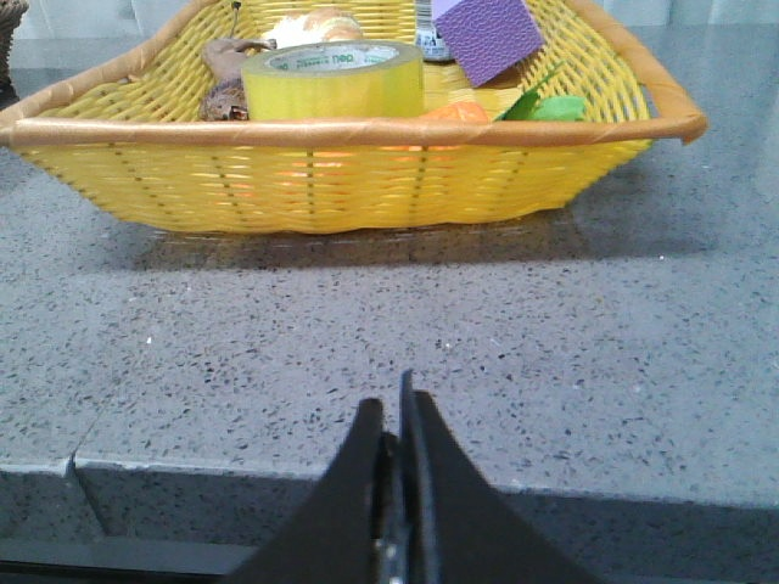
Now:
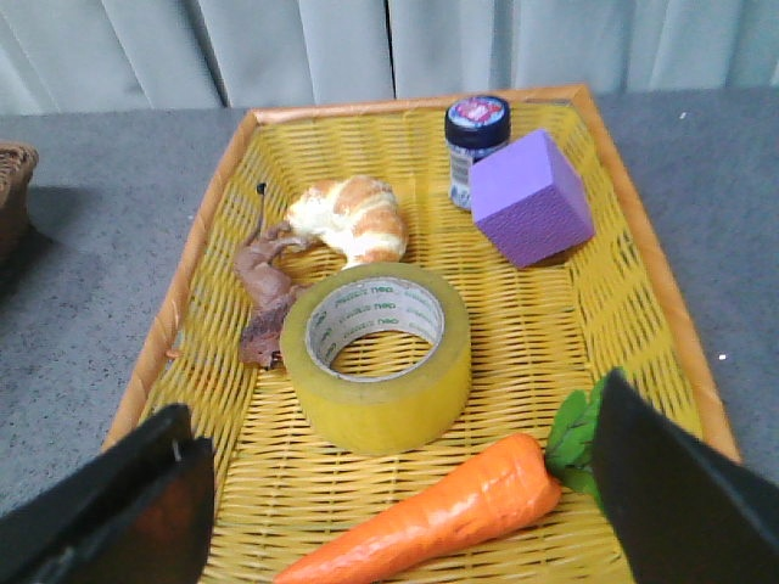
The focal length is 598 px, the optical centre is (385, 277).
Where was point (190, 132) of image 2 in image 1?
hidden
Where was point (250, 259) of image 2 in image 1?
[220, 45]
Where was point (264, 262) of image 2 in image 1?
[233, 49]
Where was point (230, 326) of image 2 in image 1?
[193, 98]
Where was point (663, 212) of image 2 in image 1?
hidden
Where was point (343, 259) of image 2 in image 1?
hidden
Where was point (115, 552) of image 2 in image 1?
on the gripper
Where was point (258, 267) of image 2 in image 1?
[227, 52]
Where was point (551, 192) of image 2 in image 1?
out of view
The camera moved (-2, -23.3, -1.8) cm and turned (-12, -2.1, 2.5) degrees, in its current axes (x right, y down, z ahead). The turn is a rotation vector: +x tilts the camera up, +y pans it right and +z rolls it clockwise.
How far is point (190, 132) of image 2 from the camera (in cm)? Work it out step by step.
In image 1: hidden, so can't triangulate
Depth: about 63.8 cm
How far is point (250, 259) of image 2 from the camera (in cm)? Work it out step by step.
In image 1: (220, 45)
Lens distortion: small
Without the rotation = (220, 45) rotated by (12, 2.1, -2.5) degrees = (213, -103)
Shift in y = -103 - 259 = -362 px
Pixels from centre = -103 - 277 = -380 px
Depth = (focal length * move down - pixels from centre * move ahead) / shift = (598 * (-23.3) - (-380) * (-1.8)) / (-362) = (-13933.4 - 684) / (-362) = -14617.4 / (-362) = 40.4 cm
